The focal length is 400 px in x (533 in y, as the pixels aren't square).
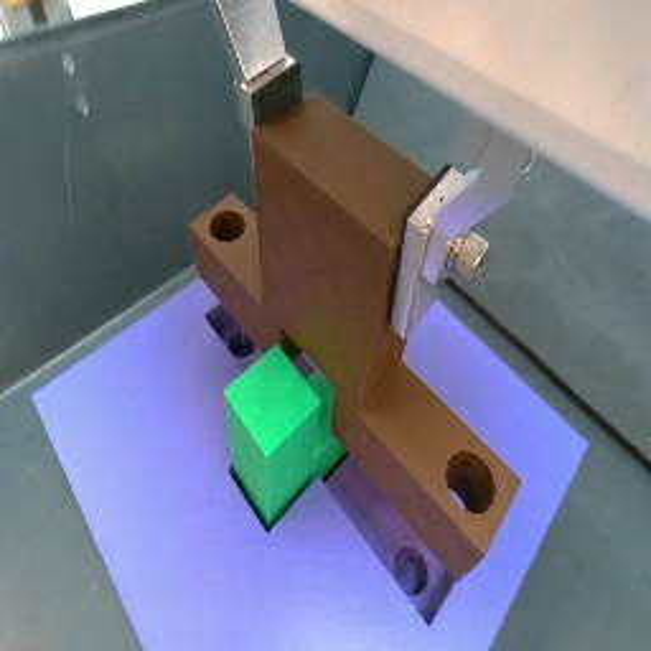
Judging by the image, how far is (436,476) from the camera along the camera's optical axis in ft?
0.502

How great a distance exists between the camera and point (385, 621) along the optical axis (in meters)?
0.181

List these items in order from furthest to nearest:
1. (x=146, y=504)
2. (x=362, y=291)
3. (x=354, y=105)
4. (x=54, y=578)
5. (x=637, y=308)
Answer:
(x=354, y=105) > (x=637, y=308) > (x=54, y=578) > (x=146, y=504) > (x=362, y=291)

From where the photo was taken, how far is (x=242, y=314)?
0.208 metres

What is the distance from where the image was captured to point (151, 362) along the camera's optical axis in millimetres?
236

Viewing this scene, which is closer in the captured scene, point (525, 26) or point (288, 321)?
point (525, 26)

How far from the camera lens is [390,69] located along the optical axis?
39.7cm

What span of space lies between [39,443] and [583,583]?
0.360 metres

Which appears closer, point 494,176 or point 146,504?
point 494,176

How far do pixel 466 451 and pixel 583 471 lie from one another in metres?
0.191

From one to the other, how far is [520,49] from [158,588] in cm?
19.9

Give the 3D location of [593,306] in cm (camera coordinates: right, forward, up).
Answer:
(21.7, 30.9, 1.1)

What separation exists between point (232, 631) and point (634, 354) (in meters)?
0.313

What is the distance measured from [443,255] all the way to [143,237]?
0.273 metres

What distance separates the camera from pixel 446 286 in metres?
0.370

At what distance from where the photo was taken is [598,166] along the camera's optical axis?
0.063m

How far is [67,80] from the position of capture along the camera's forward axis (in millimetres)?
247

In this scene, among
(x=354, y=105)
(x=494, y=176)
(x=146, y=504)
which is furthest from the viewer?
(x=354, y=105)

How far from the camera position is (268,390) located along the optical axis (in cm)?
17.2

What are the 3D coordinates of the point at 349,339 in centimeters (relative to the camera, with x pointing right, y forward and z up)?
(1.1, 14.5, -0.4)

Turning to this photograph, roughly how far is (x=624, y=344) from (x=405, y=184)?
0.274 meters

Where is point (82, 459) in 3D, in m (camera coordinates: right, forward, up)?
(-0.122, 0.204, -0.052)
